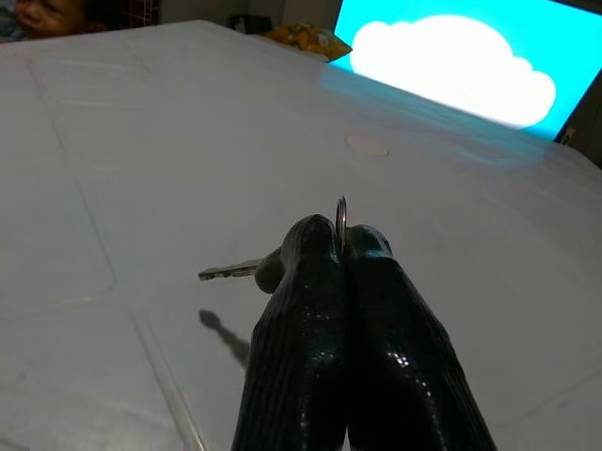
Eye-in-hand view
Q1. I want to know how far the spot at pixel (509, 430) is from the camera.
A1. around 16.1 centimetres

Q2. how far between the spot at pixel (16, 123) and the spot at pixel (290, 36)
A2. around 90.6 centimetres

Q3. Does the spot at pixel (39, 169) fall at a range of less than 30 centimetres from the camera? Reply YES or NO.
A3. YES

